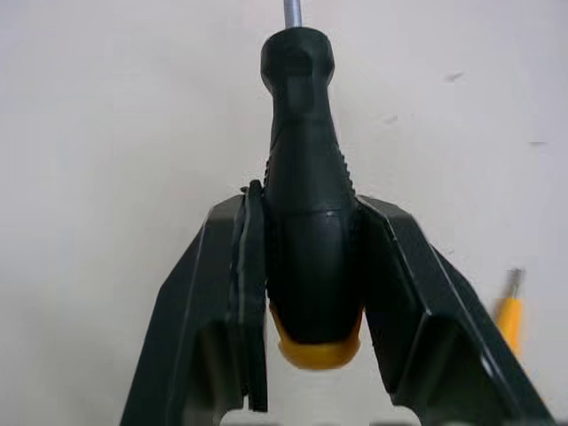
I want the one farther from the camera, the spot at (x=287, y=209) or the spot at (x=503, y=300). the spot at (x=503, y=300)
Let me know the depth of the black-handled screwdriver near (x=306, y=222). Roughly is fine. ~8 cm
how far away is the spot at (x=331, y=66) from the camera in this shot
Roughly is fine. ~9 cm
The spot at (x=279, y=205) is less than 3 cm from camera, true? no
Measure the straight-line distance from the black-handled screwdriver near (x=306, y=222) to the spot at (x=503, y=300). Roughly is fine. ~12 cm
